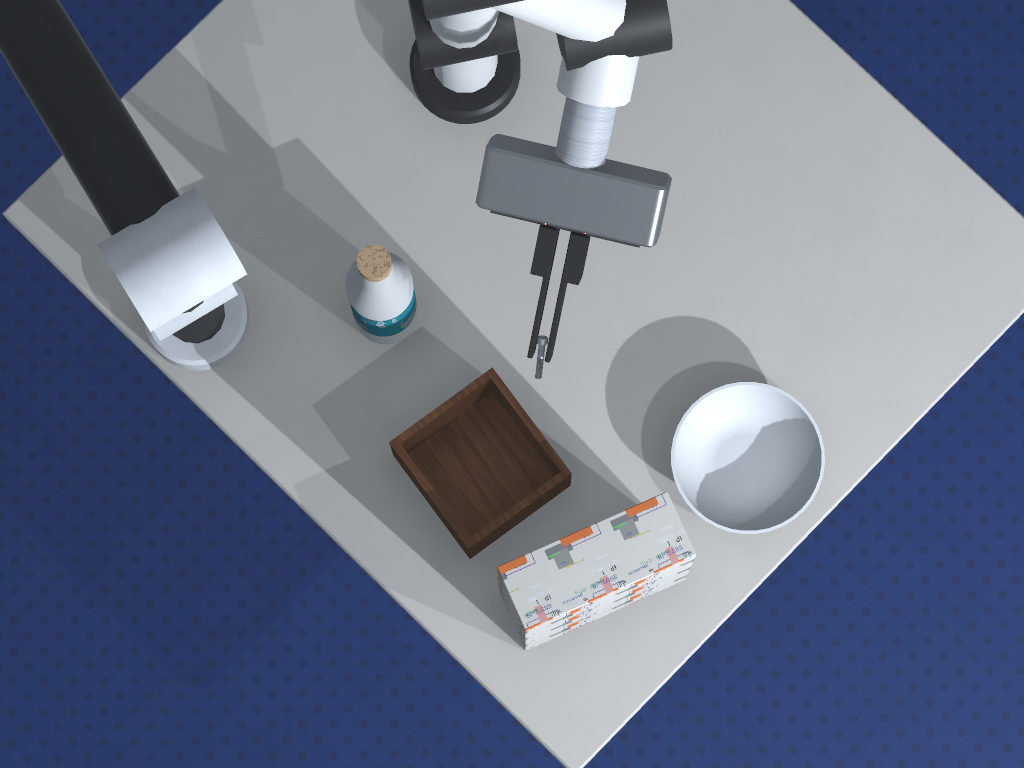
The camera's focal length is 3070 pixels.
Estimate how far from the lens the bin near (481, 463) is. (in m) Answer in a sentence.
The camera depth at the bin near (481, 463) is 2.86 m.
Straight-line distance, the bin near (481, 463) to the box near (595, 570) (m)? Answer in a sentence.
A string stretched from the bin near (481, 463) to the box near (595, 570) would measure 0.25 m.
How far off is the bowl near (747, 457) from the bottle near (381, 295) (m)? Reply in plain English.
Straight-line distance, the bottle near (381, 295) to the bowl near (747, 457): 0.39 m.
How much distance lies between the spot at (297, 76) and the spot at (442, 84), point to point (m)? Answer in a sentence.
Going straight from the spot at (297, 76) to the spot at (442, 84) covers 0.14 m.
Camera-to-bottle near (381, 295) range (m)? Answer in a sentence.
The bottle near (381, 295) is at a depth of 2.72 m.
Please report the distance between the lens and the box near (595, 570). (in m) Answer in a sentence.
In camera coordinates, the box near (595, 570) has a depth of 2.65 m.
